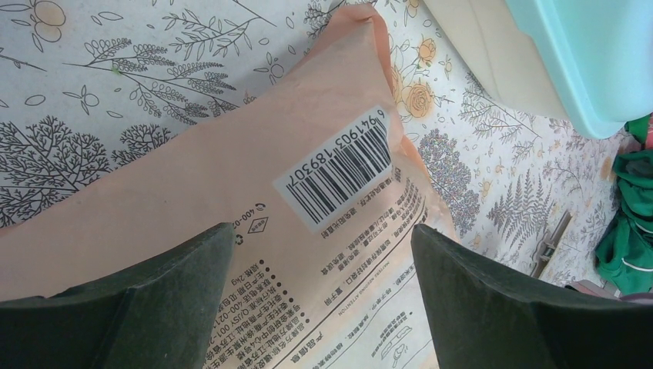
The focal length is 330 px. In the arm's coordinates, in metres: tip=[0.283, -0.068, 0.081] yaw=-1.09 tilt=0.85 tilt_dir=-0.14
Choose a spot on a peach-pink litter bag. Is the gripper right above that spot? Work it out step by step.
Peach-pink litter bag: at (303, 169)
Going straight down, the gripper lands at: (308, 221)
Offset right in the picture ≈ 0.004 m
Offset up in the picture ≈ 0.024 m
Picture right, in the arm's axes = (cos(yaw), sin(yaw)) = (cos(-1.09), sin(-1.09)) = (0.462, -0.887)
Picture up, in the arm's axes = (-sin(yaw), cos(yaw)) = (0.887, 0.462)
Move = offset right · picture right + offset up · picture up = 0.004 · (0.462, -0.887) + 0.024 · (0.887, 0.462) = (0.023, 0.008) m
Target = tip + move = (0.283, -0.068) + (0.023, 0.008) = (0.306, -0.060) m
Distance to move = √(0.023² + 0.008²) = 0.024 m
Lined up (within 0.02 m)? 0.024 ≥ 0.02, so no
